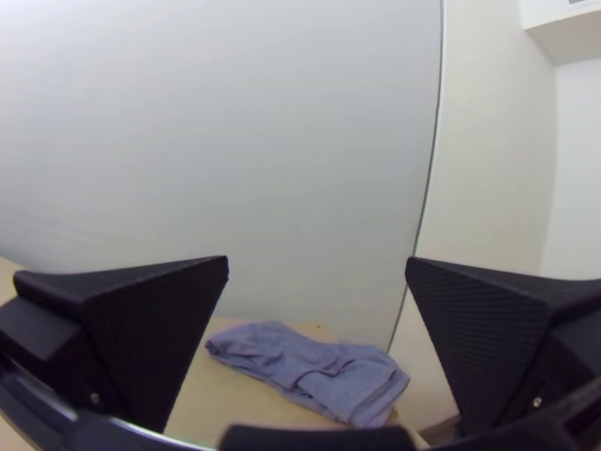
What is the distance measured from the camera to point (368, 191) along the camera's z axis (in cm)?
69.0

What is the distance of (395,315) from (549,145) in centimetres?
112.3

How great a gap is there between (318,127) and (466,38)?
651 millimetres

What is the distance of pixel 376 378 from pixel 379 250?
42.6 centimetres

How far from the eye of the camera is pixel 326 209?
0.663 m

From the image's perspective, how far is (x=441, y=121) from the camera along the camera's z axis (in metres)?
0.708

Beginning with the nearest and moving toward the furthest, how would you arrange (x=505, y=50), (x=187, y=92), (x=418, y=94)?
(x=187, y=92) < (x=418, y=94) < (x=505, y=50)

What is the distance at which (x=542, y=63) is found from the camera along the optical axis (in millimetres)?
852

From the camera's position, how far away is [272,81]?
0.564 meters

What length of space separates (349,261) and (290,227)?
0.179 m

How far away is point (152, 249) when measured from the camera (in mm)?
559

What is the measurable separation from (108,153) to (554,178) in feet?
5.798

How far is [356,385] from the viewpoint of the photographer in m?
0.335

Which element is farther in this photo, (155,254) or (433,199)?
(433,199)

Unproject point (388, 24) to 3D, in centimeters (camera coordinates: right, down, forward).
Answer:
(23.5, -54.1, 61.2)

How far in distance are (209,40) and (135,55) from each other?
0.169 metres

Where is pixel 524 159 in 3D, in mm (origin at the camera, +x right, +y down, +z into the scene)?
(908, -243, 880)

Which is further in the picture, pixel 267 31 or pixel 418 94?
pixel 418 94

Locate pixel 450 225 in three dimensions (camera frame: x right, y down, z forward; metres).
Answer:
(0.449, 0.011, 0.782)

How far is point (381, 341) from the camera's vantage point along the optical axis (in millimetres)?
805

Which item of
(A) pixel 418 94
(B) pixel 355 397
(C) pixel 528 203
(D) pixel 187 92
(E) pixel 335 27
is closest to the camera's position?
(B) pixel 355 397

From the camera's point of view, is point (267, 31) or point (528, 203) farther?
point (528, 203)

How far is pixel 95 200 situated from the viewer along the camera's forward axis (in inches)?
19.82
